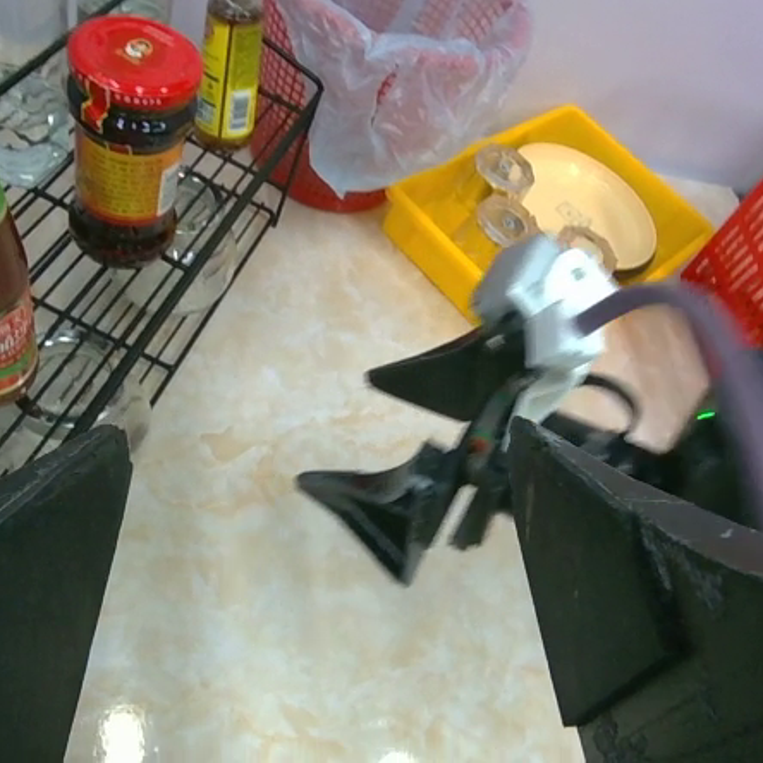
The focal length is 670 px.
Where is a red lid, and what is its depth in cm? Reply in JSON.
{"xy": [148, 67], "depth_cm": 32.6}
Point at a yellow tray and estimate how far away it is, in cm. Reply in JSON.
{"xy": [411, 222], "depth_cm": 67.3}
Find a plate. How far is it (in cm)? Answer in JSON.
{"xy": [574, 191], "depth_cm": 83.5}
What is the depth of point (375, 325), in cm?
64.9
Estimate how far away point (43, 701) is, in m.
0.104
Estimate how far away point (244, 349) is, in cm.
59.1
